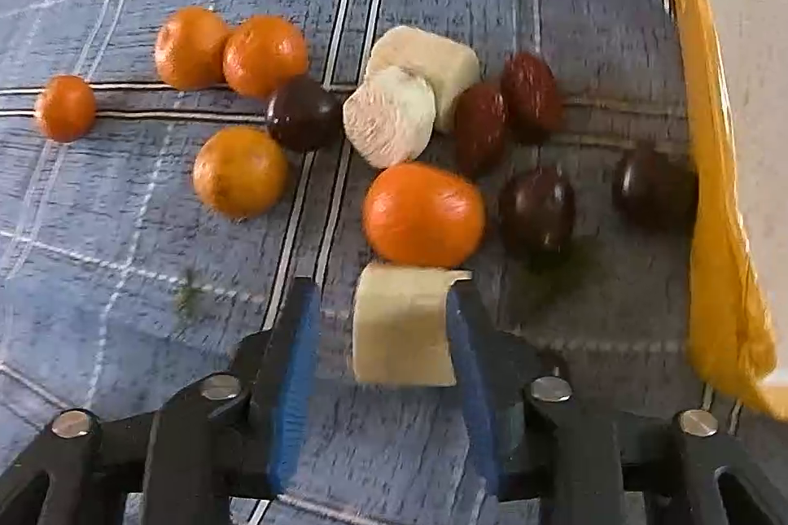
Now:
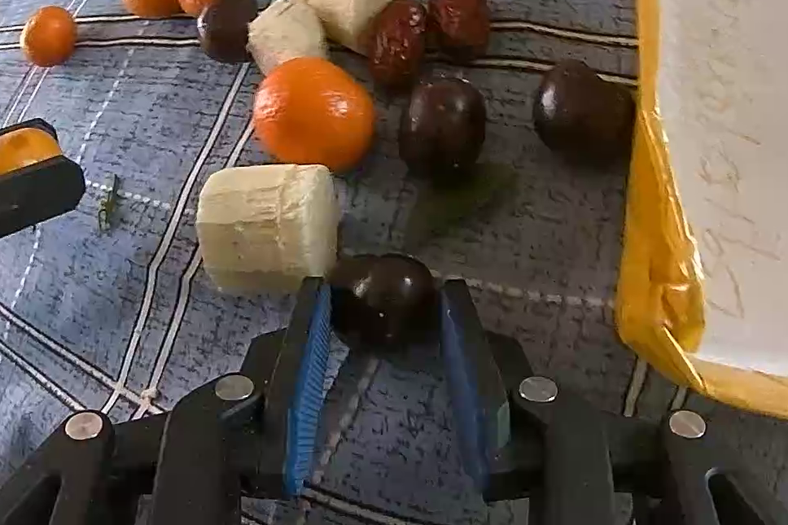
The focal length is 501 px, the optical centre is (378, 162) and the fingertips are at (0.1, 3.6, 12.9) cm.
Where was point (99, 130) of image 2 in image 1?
[153, 217]
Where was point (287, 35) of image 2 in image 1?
[380, 128]
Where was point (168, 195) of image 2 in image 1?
[257, 288]
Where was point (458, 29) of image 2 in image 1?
[541, 115]
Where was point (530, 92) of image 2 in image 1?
[601, 168]
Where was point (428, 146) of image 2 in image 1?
[531, 233]
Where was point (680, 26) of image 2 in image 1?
[727, 96]
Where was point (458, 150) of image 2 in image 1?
[559, 235]
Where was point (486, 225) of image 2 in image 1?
[579, 293]
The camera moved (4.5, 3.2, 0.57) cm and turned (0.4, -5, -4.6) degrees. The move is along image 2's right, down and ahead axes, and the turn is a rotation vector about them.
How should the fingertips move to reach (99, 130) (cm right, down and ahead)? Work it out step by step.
In image 1: (153, 217)
Lens distortion: too large to triangulate
Depth by eye ≈ 20.0 cm
Right of the camera ≈ -12.6 cm
Down from the camera ≈ -1.4 cm
From the fingertips = (right, down, depth) - fingertips = (-12.6, -1.4, 20.0) - (0.1, 3.6, 12.9) = (-12.7, -5.0, 7.1) cm
Between the fingers? no
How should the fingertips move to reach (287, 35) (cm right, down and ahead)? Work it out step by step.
In image 1: (380, 128)
Lens distortion: small
With the camera's turn undone = (380, 128) rotated by (-0.4, 5, 4.6) degrees = (426, 133)
Shift in x = 426 - 287 = 139 px
Pixels from centre = 426 - 378 = 48 px
Depth = (focal length · move right - pixels from centre · move ahead) / shift = (501 · 4.5 - 48 · 0.57) / 139 = (2254.5 - 27.36) / 139 = 2227.14 / 139 = 16.0 cm
Right of the camera ≈ -3.0 cm
Down from the camera ≈ -4.2 cm
From the fingertips = (right, down, depth) - fingertips = (-3.0, -4.2, 16.0) - (0.1, 3.6, 12.9) = (-3.1, -7.8, 3.1) cm
Between the fingers? no
